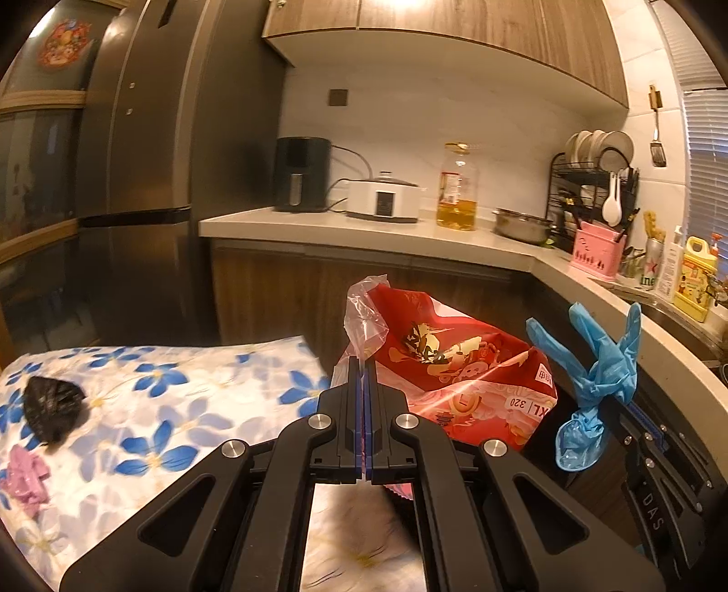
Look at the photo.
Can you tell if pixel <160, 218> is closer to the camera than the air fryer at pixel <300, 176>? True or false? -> True
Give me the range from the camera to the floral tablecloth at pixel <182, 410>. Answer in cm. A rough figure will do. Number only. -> 28
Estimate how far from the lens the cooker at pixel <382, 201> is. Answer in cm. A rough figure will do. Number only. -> 90
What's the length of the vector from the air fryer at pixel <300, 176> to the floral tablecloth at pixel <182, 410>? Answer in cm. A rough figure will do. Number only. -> 89
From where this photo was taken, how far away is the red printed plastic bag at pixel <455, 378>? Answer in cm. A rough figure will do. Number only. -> 13
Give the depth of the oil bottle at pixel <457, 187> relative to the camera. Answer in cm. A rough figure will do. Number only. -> 94
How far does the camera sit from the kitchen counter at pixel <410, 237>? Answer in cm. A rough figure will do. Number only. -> 70
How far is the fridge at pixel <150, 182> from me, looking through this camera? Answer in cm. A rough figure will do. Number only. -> 59
